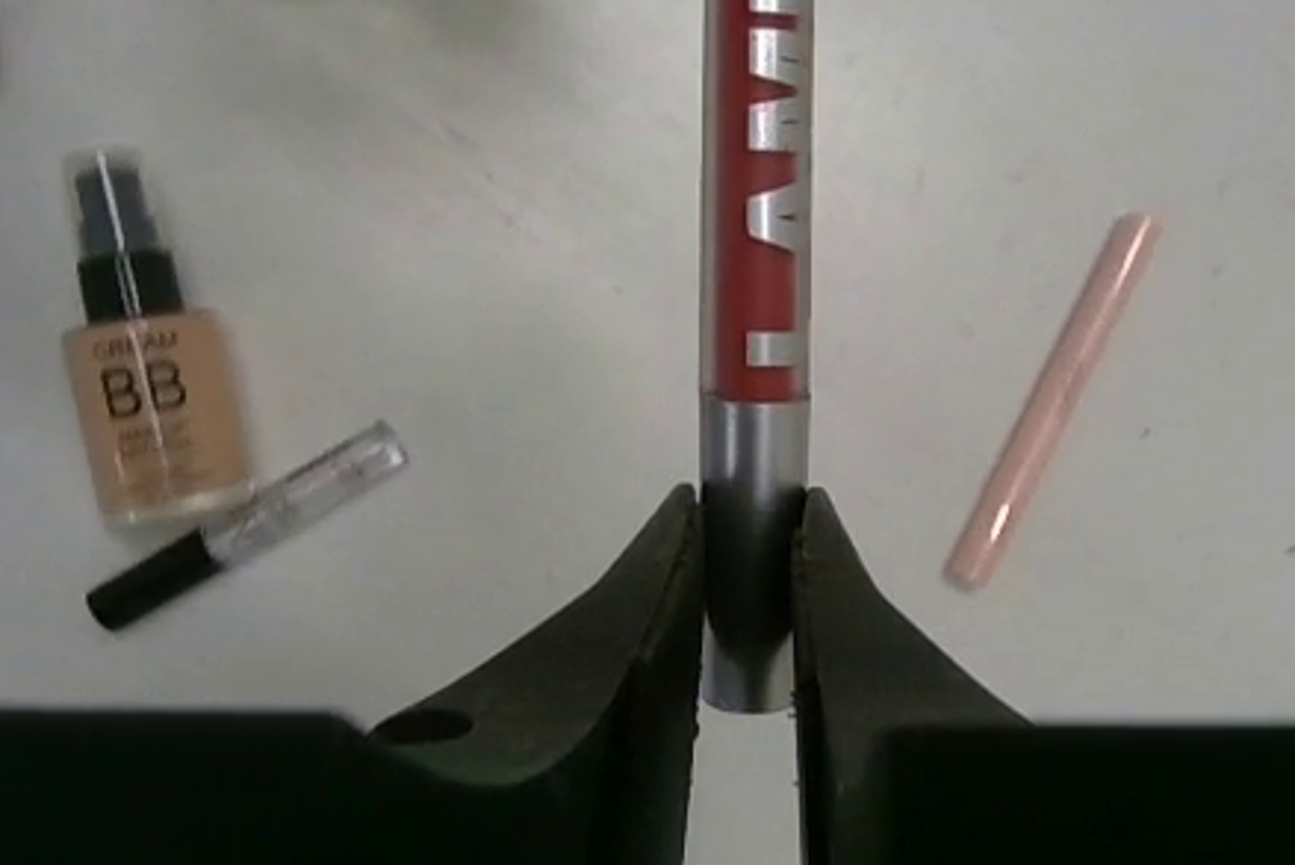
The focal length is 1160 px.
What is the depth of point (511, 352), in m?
0.339
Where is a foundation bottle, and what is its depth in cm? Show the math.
Position in the image: (146, 361)
Endpoints: (102, 152), (182, 518)
Size in the image = √((182 - 102)² + (518 - 152)²) = 375 px
Actual size ≈ 9.7 cm
Distance = focal length · actual size / size in the image = 1160 · 9.7 / 375 = 30.0 cm
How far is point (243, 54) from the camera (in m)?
0.319
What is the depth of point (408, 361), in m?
0.332
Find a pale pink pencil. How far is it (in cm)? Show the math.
Position in the image: (1030, 444)
Endpoints: (961, 586), (1145, 216)
Size in the image = √((1145 - 961)² + (586 - 216)²) = 413 px
Actual size ≈ 13.6 cm
Distance = focal length · actual size / size in the image = 1160 · 13.6 / 413 = 38.2 cm
